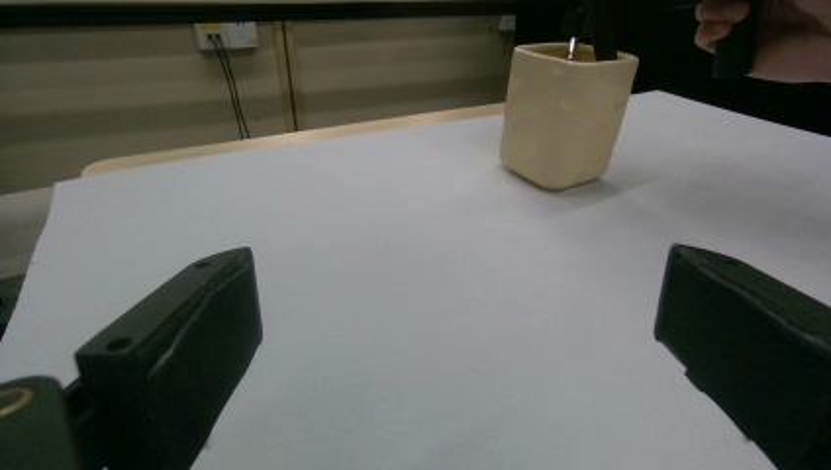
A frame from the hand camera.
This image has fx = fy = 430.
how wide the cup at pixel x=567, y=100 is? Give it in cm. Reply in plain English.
About 9.4 cm.

